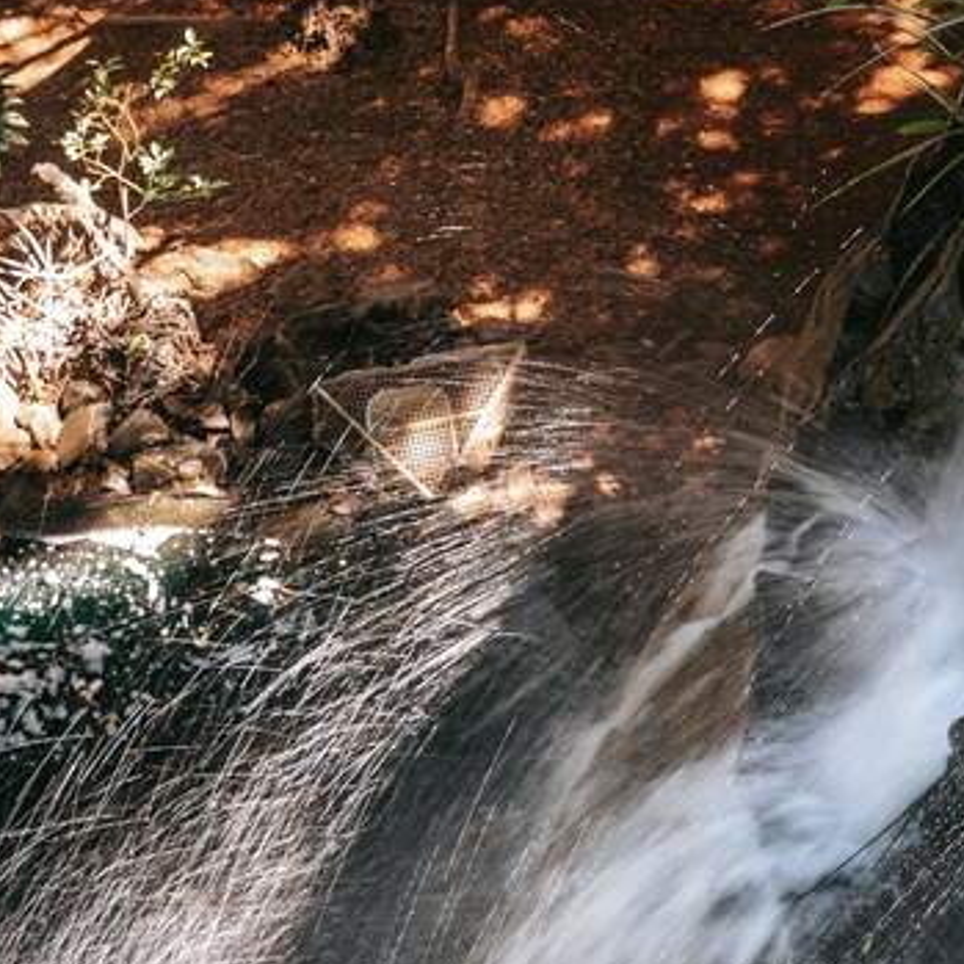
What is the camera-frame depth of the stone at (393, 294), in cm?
837.5
